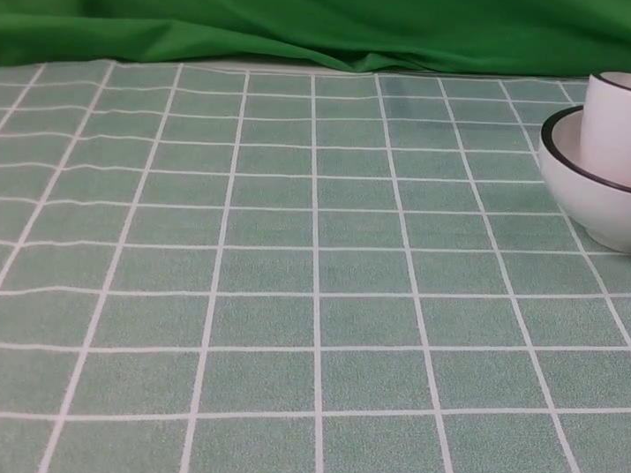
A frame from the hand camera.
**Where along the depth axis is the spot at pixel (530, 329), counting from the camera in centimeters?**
35.2 cm.

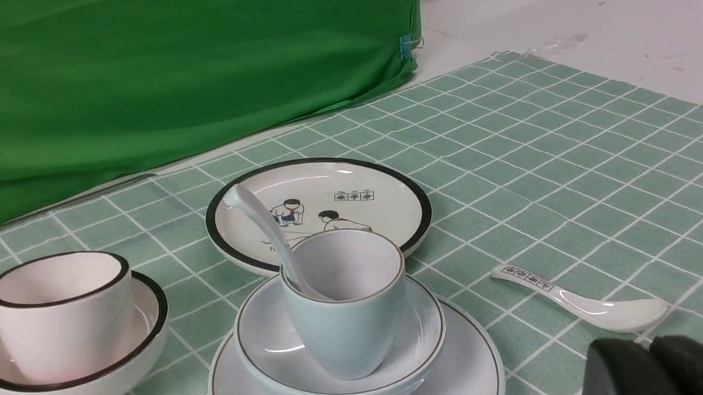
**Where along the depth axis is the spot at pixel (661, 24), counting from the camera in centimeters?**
110.1 cm.

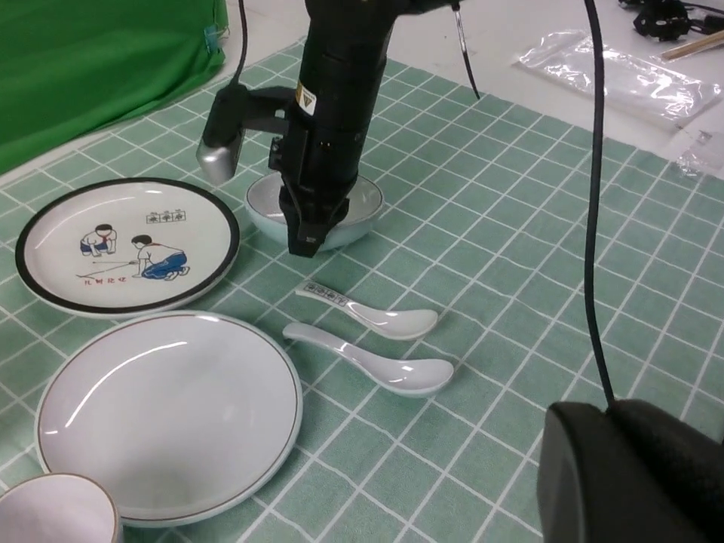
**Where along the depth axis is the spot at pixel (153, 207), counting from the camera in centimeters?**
65.2 cm.

